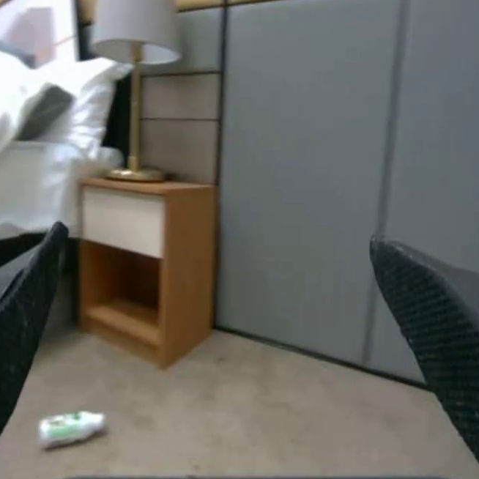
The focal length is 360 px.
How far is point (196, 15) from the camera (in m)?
1.273
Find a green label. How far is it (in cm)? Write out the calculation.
Position in the image: (71, 428)
Opposite edges: (47, 427), (78, 423)
Size in the image = √((78 - 47)² + (427 - 423)²) = 31 px
Actual size ≈ 6.5 cm
Depth = focal length · actual size / size in the image = 360 · 6.5 / 31 = 75.5 cm
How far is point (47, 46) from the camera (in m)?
1.498
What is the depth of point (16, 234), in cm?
102.0
